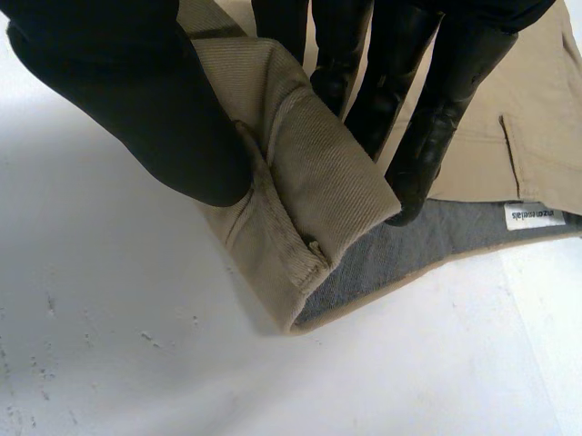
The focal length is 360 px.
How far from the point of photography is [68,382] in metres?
0.15

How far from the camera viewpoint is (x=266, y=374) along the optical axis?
0.17 metres

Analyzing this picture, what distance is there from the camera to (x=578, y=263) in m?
0.25

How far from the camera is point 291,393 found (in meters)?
0.17

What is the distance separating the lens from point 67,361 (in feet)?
0.50

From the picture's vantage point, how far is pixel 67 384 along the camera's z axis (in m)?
0.15
